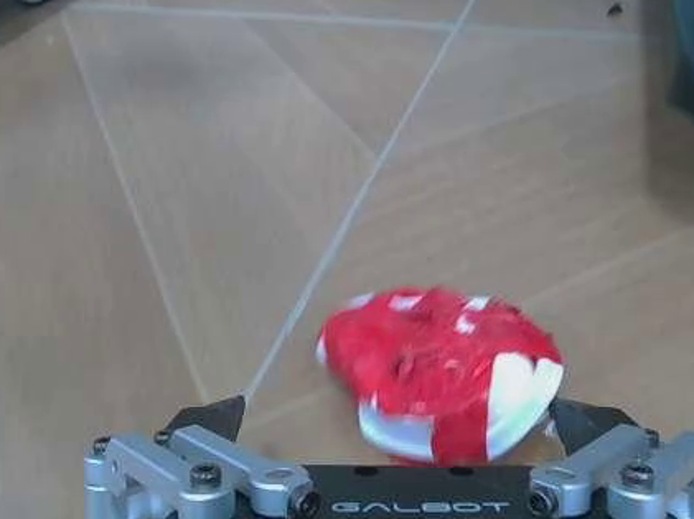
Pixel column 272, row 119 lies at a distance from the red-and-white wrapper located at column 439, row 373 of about twenty-seven centimetres.
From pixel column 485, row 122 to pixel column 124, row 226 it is twenty-three centimetres.
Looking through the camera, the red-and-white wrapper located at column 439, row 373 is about twenty-two centimetres away.
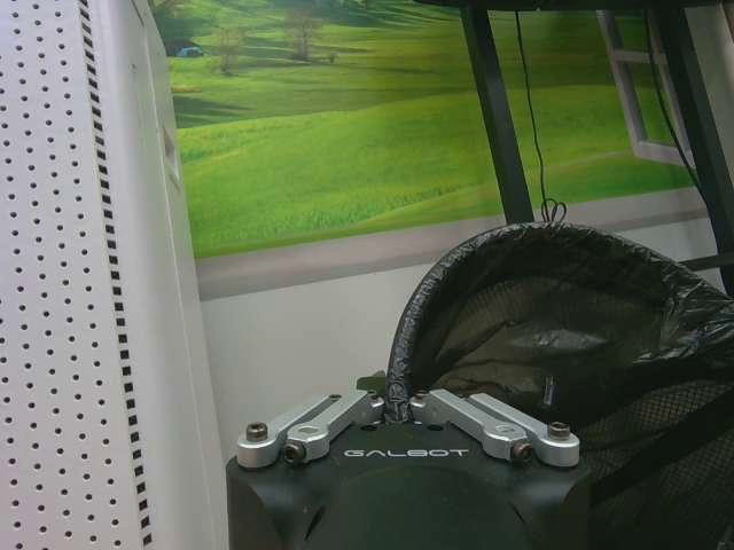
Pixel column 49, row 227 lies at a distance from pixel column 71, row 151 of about seven centimetres.
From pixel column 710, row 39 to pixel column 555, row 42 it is thirty-five centimetres.
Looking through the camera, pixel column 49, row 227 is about thirty-eight centimetres away.
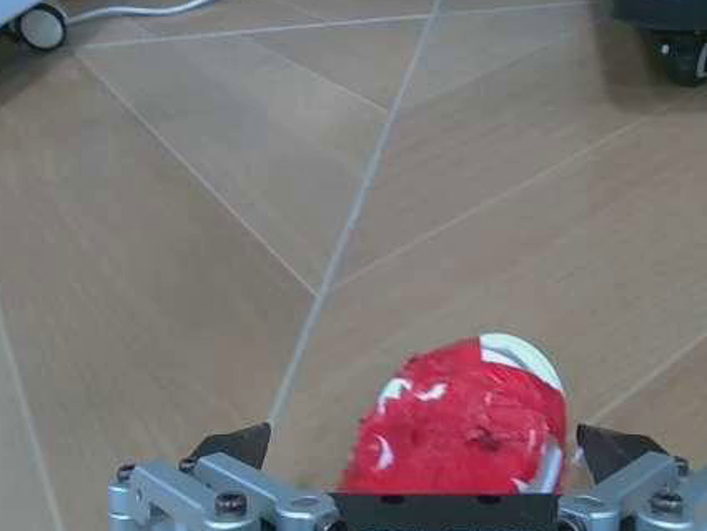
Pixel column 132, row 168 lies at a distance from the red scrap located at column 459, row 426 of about thirty-five centimetres.
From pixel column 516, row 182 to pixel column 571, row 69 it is sixteen centimetres.
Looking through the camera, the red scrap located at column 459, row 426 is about twenty-one centimetres away.
